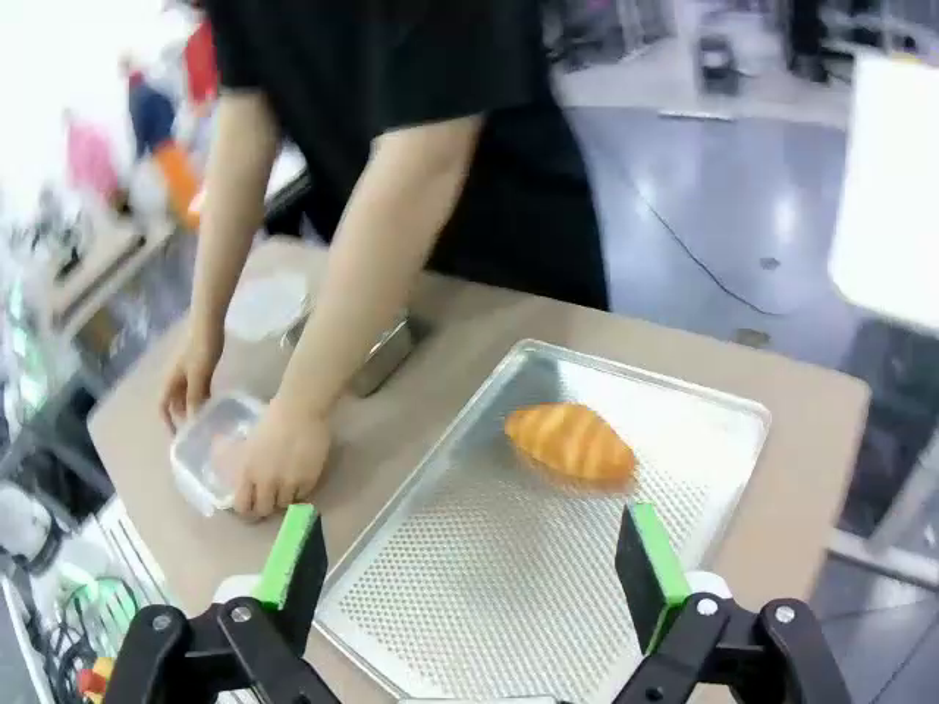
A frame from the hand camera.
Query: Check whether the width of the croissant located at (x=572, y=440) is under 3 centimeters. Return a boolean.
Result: False
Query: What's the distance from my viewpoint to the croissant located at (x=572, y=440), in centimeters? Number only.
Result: 47.8
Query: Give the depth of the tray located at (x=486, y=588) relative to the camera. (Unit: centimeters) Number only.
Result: 44.8
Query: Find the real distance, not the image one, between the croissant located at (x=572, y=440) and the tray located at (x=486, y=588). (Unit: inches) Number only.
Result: 6.2
